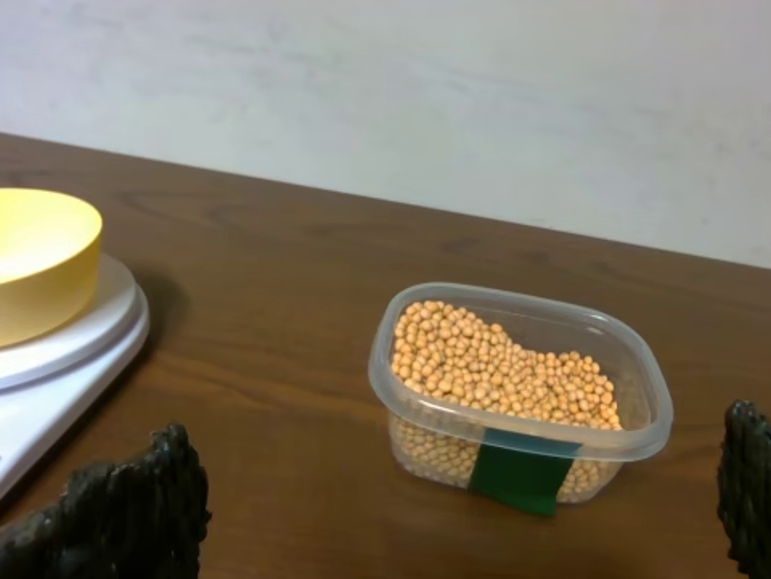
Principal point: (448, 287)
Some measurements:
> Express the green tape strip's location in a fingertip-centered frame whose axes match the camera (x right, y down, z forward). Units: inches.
(1.4, 2.4, 6.7)
